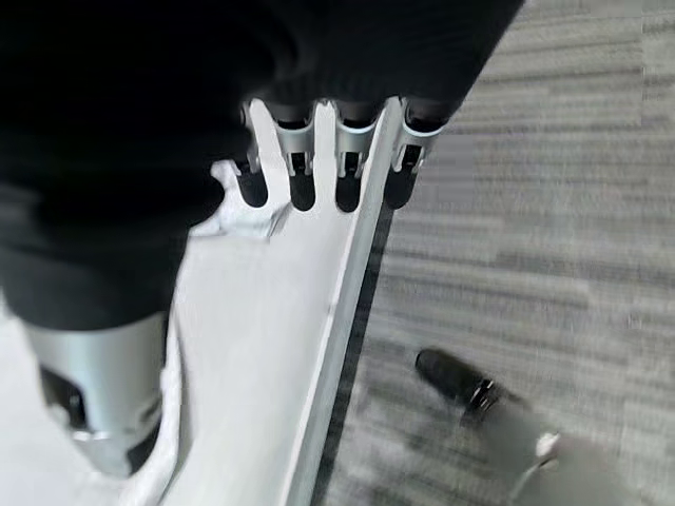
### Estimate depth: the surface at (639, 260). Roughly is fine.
54 centimetres

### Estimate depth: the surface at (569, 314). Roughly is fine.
55 centimetres

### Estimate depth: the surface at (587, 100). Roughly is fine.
63 centimetres

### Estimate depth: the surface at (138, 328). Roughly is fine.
7 centimetres

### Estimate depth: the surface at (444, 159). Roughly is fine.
70 centimetres

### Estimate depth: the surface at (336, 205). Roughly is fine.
19 centimetres

